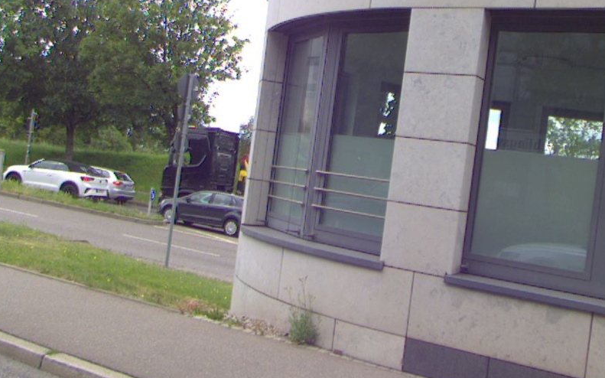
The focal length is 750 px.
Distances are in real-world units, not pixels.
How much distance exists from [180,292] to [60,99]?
108 feet

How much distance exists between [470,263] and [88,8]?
127 ft

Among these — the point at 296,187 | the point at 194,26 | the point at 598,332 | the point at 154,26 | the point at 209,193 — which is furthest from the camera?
the point at 194,26

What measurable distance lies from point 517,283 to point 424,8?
2.18 meters

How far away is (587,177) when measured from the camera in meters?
5.46

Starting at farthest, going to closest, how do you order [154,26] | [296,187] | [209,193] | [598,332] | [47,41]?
[47,41], [154,26], [209,193], [296,187], [598,332]

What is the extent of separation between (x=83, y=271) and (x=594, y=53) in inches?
240

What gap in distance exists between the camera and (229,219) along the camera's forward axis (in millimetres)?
27012

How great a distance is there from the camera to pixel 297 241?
688cm

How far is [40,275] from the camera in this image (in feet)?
26.8

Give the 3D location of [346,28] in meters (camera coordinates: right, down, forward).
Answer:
(0.40, -1.39, 6.75)

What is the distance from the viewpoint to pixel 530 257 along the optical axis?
18.5 feet

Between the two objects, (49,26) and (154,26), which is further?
(49,26)

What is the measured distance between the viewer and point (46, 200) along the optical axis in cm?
2667

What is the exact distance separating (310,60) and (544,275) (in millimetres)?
2865

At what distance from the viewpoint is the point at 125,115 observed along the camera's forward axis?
42043 mm

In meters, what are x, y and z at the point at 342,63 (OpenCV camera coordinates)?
(0.37, -1.09, 6.85)

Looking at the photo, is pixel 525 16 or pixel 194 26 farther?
pixel 194 26

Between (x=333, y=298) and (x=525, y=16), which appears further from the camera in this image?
(x=333, y=298)

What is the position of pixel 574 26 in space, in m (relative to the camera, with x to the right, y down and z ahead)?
(2.01, -1.16, 5.54)

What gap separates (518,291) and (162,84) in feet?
104

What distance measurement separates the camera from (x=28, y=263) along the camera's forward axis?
8757 millimetres

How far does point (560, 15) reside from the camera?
218 inches
